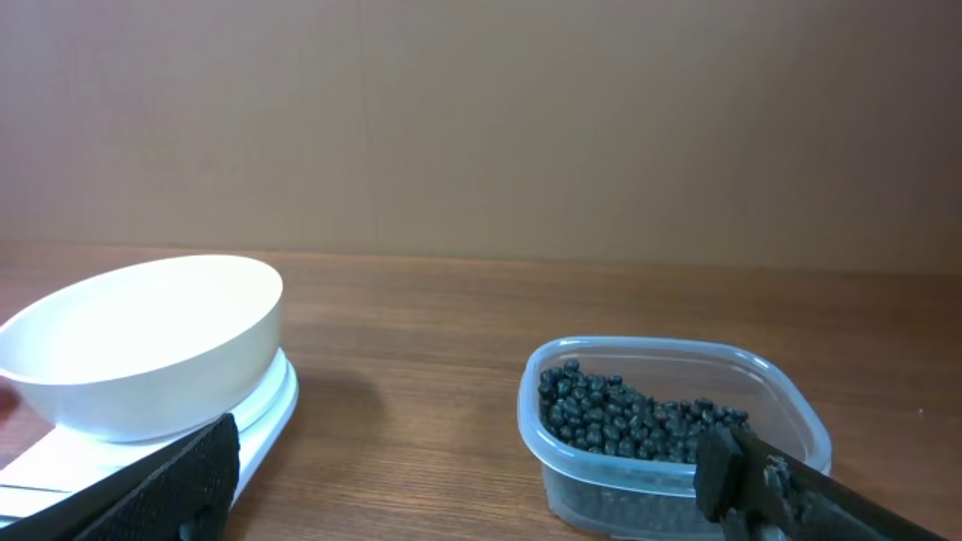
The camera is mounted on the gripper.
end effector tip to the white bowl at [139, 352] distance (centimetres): 38
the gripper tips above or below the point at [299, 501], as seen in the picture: above
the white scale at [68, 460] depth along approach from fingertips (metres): 0.15
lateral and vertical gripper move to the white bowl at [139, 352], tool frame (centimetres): 26 to the left, then 14 down
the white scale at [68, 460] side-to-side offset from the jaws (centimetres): 26 to the left
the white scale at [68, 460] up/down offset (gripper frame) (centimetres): 17 down
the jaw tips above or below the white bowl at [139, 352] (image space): below
